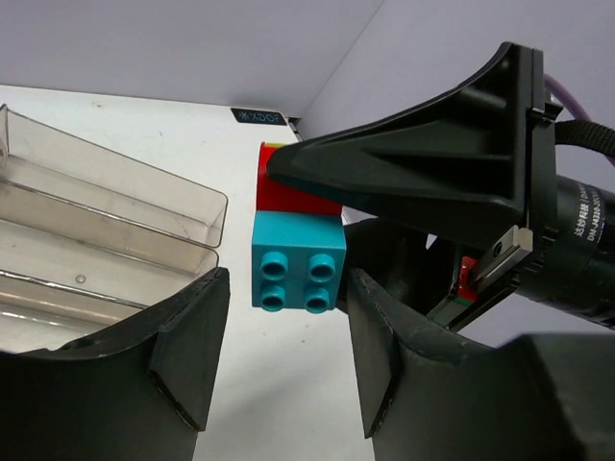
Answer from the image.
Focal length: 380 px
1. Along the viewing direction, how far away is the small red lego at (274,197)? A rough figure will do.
Around 137 mm.
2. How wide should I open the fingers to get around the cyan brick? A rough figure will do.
Around 31 mm.
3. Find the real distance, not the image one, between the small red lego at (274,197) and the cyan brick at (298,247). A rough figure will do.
Around 23 mm.
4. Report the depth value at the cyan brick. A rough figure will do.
Around 126 mm.
